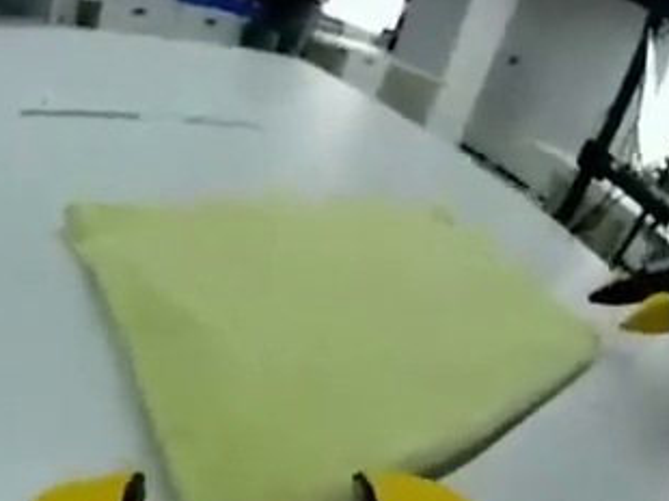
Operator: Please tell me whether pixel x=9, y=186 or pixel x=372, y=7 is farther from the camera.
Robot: Pixel x=372, y=7
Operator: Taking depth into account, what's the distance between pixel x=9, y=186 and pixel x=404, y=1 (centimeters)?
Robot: 528.0 cm
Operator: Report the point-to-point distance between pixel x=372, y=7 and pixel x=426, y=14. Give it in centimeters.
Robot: 98.9 cm
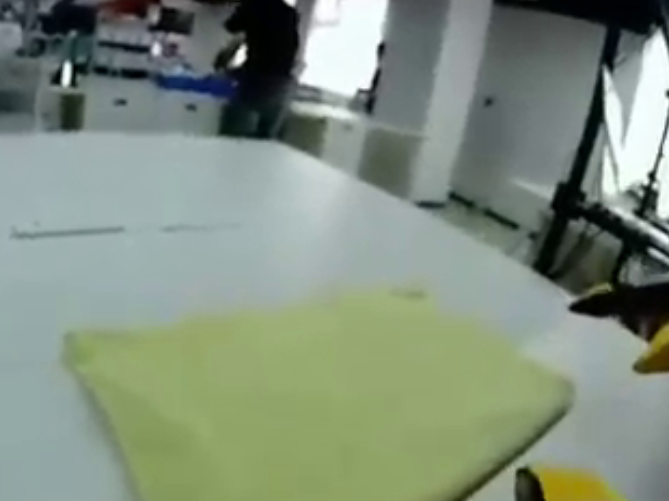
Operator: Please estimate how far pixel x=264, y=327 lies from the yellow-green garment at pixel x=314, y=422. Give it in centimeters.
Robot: 10.8 cm
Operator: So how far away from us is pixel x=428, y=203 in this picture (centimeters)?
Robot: 480.2 cm
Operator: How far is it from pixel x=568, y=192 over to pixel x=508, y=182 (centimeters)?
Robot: 430.7 cm
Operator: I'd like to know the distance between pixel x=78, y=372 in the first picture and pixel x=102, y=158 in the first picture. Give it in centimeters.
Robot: 22.1 cm
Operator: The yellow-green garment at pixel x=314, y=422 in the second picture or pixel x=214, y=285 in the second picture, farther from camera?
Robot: Pixel x=214, y=285 in the second picture
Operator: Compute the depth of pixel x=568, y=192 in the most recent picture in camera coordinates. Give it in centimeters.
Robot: 86.6 cm
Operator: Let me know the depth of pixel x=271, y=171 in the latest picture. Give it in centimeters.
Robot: 90.5 cm
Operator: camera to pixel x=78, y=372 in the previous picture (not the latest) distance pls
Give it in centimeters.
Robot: 16.4 cm
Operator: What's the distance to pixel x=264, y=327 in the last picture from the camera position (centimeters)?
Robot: 36.1 cm
